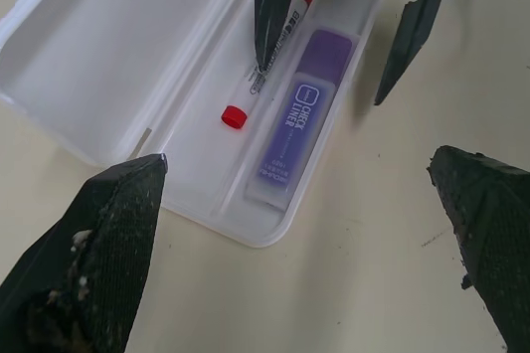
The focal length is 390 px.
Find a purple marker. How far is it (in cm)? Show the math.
Position in the image: (327, 54)
Opposite edges: (265, 202), (336, 33)
Apparent size = sqrt((336 - 265)^2 + (202 - 33)^2) = 183 px
Real size ≈ 10.9 cm
Distance from the camera = focal length * real size / apparent size = 390 * 10.9 / 183 = 23.2 cm
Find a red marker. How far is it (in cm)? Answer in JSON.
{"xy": [237, 111], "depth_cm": 22.6}
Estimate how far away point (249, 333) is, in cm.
18.5
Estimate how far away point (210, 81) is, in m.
0.237
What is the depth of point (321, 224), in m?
0.205
